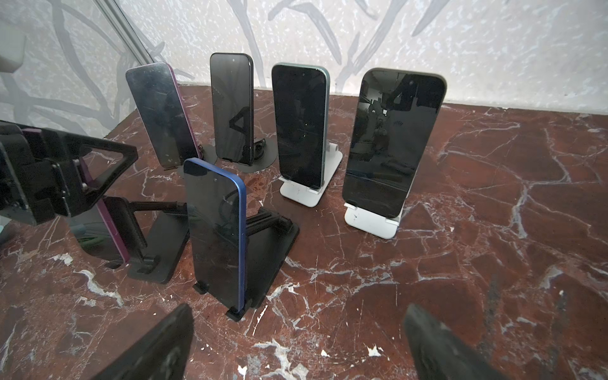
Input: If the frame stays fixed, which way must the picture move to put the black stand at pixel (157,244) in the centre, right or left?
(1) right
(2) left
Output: (1) right
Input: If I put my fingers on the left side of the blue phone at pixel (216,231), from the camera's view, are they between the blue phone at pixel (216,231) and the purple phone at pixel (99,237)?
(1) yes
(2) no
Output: (1) yes
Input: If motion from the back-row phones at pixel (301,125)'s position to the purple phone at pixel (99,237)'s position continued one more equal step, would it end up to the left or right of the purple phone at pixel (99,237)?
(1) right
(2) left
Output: (2) left
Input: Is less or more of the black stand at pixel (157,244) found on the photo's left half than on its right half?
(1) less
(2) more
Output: (2) more
